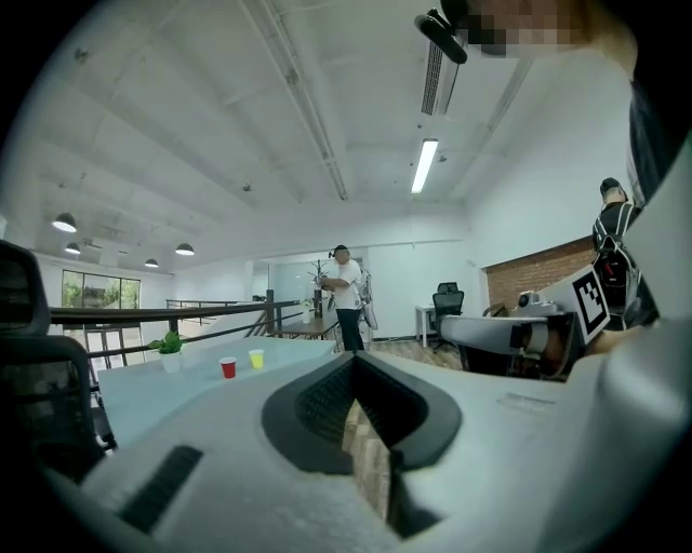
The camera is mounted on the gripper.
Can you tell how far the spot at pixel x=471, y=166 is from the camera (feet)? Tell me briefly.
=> Depth: 7.5 ft.
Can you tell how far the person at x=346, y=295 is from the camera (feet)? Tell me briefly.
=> Depth: 6.6 ft.
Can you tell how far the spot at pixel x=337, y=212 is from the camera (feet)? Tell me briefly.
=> Depth: 12.7 ft.
